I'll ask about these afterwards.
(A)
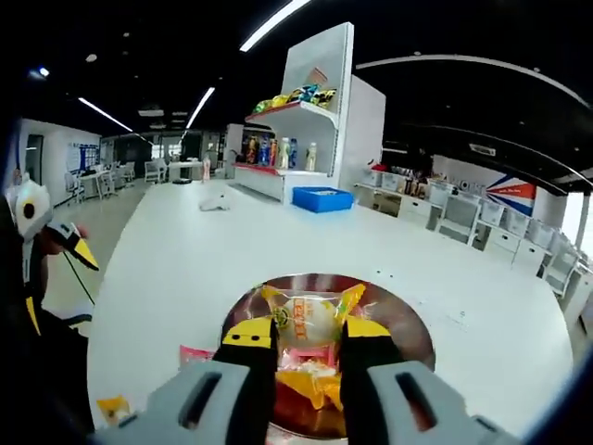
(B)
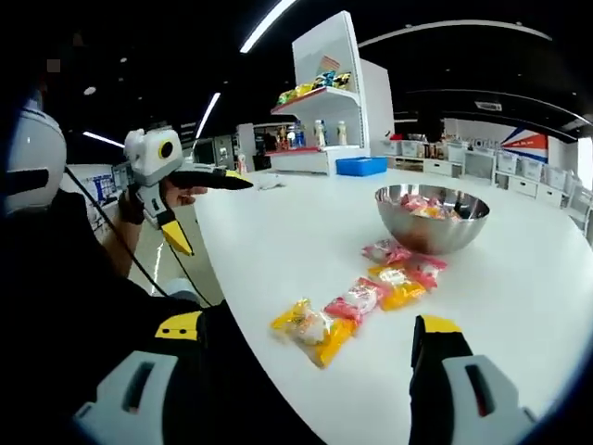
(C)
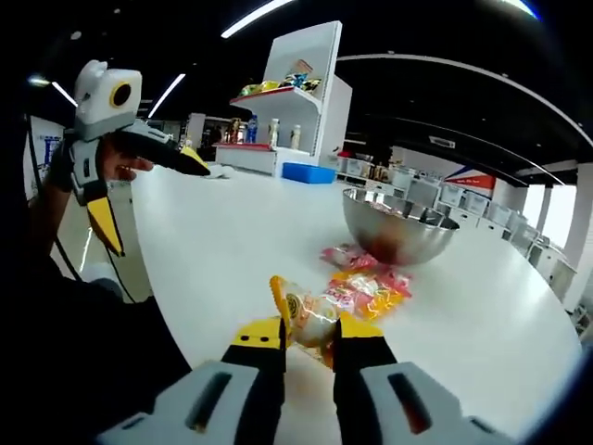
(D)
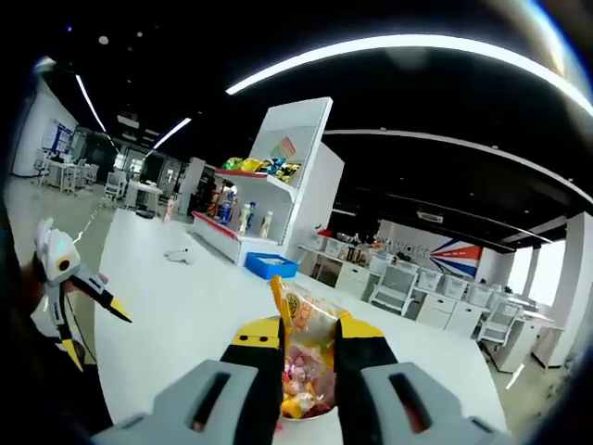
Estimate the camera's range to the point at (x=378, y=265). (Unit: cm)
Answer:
224.5 centimetres
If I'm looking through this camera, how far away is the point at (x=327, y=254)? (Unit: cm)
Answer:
280.9 centimetres
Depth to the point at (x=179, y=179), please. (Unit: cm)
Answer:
623.3 centimetres
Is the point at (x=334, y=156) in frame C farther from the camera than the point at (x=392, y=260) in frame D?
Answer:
yes
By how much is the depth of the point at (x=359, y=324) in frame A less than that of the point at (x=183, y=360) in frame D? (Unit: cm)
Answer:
17.7 centimetres
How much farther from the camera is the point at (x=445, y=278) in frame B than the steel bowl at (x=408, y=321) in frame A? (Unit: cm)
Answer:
4.0 centimetres
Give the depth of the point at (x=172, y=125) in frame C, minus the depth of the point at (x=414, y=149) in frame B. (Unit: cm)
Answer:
307.5 centimetres
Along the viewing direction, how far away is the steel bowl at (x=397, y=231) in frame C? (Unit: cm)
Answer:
21.0 centimetres
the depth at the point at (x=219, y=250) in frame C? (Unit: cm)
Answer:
24.3 centimetres
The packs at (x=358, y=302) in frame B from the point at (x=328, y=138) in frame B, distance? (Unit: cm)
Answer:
134.5 centimetres
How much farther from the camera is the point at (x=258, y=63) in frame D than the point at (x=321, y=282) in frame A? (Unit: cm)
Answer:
157.7 centimetres
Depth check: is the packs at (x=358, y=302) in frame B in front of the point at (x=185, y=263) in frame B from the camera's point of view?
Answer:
yes
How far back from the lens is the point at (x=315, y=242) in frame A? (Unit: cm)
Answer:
56.3 centimetres
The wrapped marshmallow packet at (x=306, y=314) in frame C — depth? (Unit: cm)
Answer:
9.9 centimetres
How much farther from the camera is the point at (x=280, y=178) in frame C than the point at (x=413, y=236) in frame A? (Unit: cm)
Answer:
34.0 centimetres
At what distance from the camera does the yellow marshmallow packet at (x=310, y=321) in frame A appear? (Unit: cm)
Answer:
9.1 centimetres
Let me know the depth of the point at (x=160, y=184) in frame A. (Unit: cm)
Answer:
126.0 centimetres
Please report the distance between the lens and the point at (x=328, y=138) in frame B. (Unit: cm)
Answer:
132.8 centimetres
